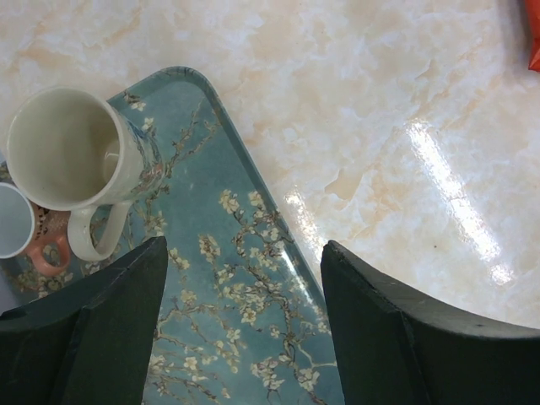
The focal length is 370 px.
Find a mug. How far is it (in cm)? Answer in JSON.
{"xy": [83, 156], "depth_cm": 36.0}
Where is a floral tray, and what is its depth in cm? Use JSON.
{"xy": [243, 346], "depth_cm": 39.6}
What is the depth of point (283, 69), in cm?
39.3
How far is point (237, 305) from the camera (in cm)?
39.5
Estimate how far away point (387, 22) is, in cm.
38.3
